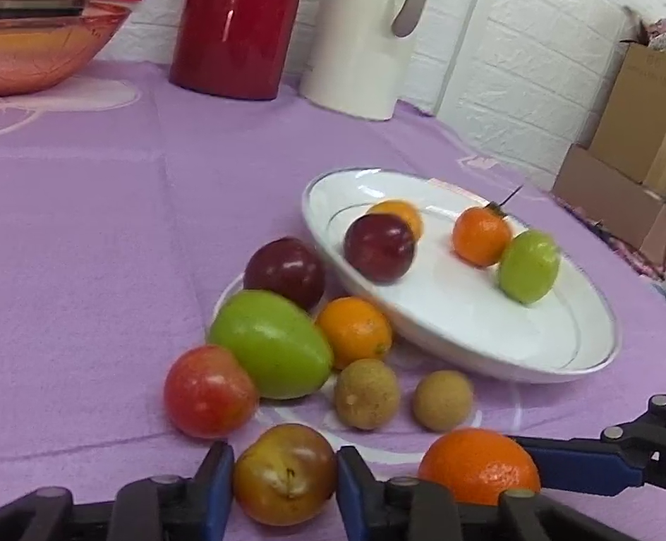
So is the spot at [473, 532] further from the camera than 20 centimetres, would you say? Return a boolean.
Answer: False
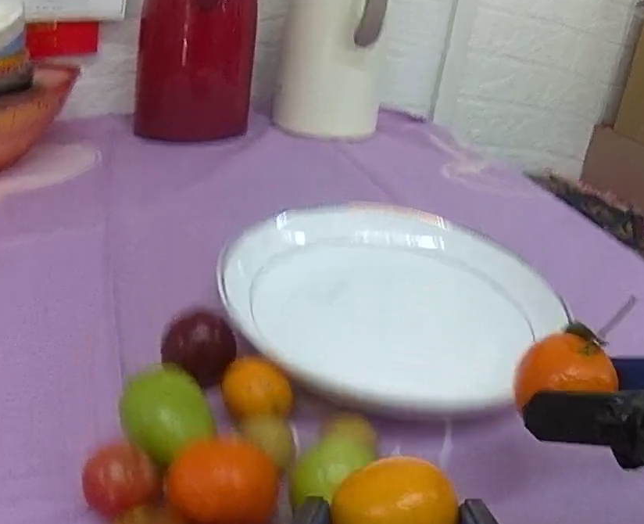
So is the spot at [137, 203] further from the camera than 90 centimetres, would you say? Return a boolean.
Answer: False
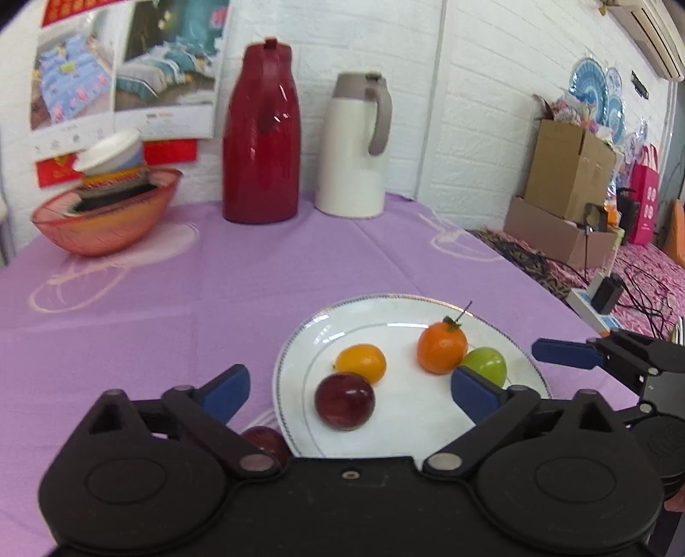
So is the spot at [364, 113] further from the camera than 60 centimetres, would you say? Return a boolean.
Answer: False
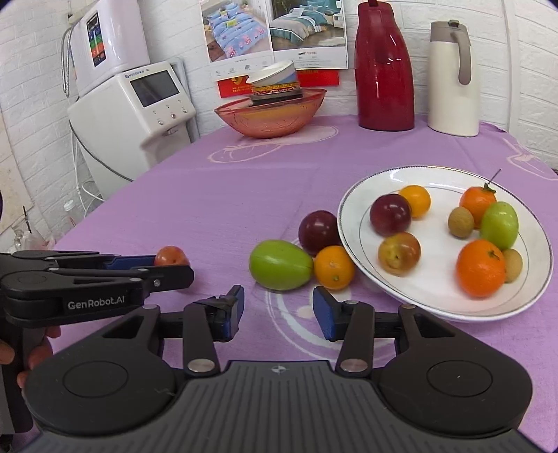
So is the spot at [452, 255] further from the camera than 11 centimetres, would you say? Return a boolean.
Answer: True
